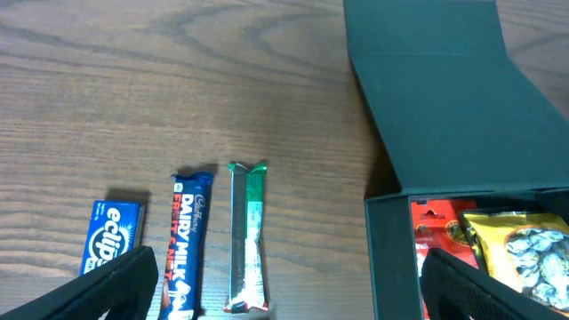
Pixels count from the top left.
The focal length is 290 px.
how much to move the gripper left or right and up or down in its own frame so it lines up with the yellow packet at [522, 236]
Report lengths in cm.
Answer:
20.9 to the right and 10.0 down
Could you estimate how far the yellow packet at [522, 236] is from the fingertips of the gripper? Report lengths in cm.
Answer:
26.4
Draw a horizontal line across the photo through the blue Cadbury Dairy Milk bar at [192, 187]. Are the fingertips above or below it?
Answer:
below
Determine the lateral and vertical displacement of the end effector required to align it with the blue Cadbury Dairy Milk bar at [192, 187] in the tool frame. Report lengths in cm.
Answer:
8.5 to the left and 6.5 down
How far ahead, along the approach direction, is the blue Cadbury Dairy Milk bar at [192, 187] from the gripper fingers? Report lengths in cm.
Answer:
15.4
